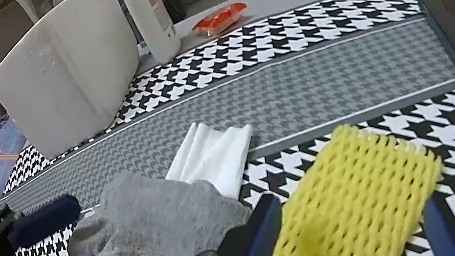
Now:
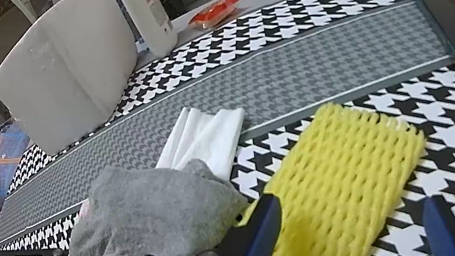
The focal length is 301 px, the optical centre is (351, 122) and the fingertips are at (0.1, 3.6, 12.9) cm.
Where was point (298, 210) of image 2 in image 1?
[318, 235]
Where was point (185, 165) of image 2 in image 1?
[195, 180]
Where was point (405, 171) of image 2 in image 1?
[424, 196]
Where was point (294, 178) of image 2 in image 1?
[313, 201]
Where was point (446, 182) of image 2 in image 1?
out of view
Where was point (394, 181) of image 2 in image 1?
[413, 207]
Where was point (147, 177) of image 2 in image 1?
[160, 188]
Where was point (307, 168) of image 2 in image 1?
[326, 191]
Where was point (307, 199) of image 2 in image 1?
[327, 224]
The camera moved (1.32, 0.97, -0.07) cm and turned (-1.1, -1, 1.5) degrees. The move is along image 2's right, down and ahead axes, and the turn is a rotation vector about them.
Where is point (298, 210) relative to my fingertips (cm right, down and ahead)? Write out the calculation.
In image 1: (318, 235)
Lens distortion: small
Corrected for the turn = (318, 235) rotated by (1.1, 1, -1.5) degrees = (326, 229)
Shift in x = 326 - 298 = 28 px
Pixels from centre = 326 - 351 = -25 px
Depth = (focal length · move right - pixels from centre · move ahead) / shift = (301 · 1.32 - (-25) · (-0.07)) / 28 = (397.32 - 1.75) / 28 = 395.57 / 28 = 14.1 cm
Right of the camera ≈ -2.6 cm
Down from the camera ≈ 4.3 cm
Offset = (right, down, depth) - fingertips = (-2.6, 4.3, 14.1) - (0.1, 3.6, 12.9) = (-2.7, 0.7, 1.2) cm
Would the fingertips close on that exact spot? maybe
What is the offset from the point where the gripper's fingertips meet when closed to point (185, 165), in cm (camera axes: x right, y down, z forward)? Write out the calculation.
In image 1: (195, 180)
Lens distortion: too large to triangulate
Depth by eye ≈ 17.1 cm
Right of the camera ≈ -10.7 cm
Down from the camera ≈ 2.7 cm
Offset = (right, down, depth) - fingertips = (-10.7, 2.7, 17.1) - (0.1, 3.6, 12.9) = (-10.8, -0.9, 4.2) cm
Would the fingertips close on that exact spot? no
